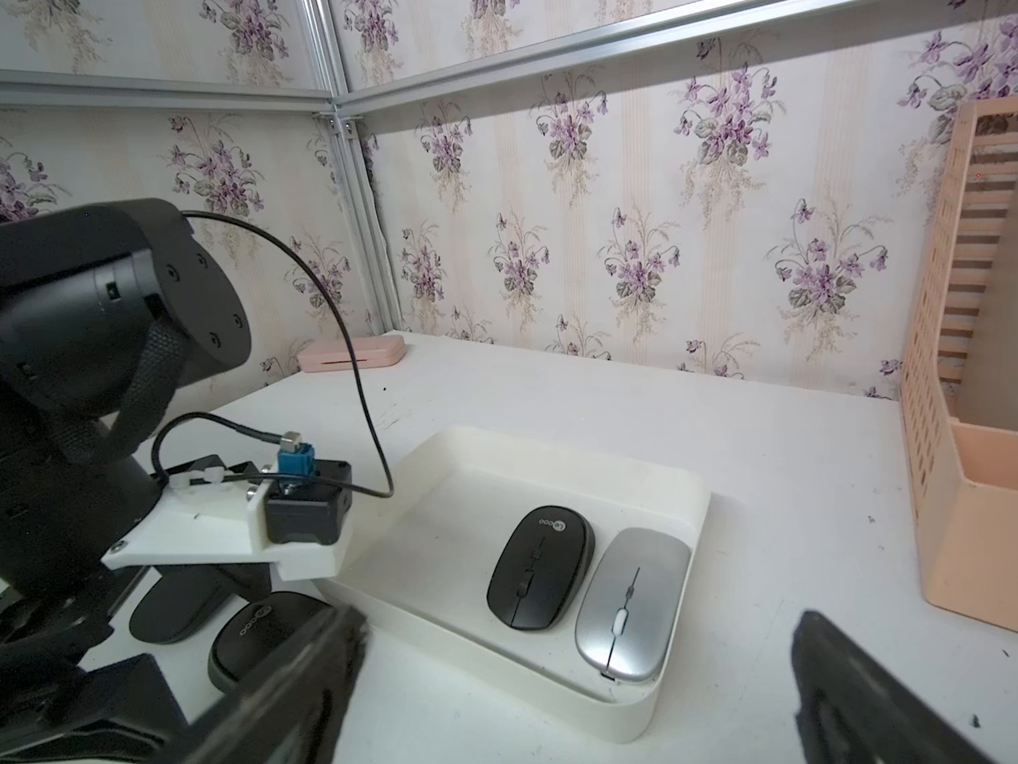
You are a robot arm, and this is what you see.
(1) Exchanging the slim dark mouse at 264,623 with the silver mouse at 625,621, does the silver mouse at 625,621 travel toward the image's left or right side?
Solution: left
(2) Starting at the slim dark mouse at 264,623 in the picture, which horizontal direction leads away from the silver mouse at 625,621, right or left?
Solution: left
